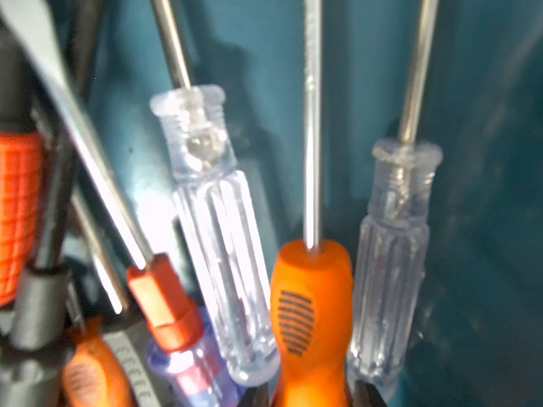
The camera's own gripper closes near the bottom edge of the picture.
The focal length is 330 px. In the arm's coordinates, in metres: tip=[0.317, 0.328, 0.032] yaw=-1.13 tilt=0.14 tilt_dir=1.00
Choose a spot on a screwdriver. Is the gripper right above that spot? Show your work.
Screwdriver: pixel (381, 309)
Going straight down, the gripper lands at: (315, 400)
Error right in the image ≈ 0.018 m
Error up in the image ≈ 0.025 m
Image right, in the arm's axes = (cos(yaw), sin(yaw)) = (cos(-1.13), sin(-1.13)) = (0.427, -0.904)
Image up, in the arm's axes = (-sin(yaw), cos(yaw)) = (0.904, 0.427)
Move = error right × image right + error up × image up = 0.018 × (0.427, -0.904) + 0.025 × (0.904, 0.427) = (0.030, -0.006) m
New position = tip + move = (0.317, 0.328) + (0.030, -0.006) = (0.347, 0.322) m
Length of the move = √(0.030² + (-0.006)²) = 0.031 m
Lined up (within 0.02 m)? 0.031 ≥ 0.02, so no
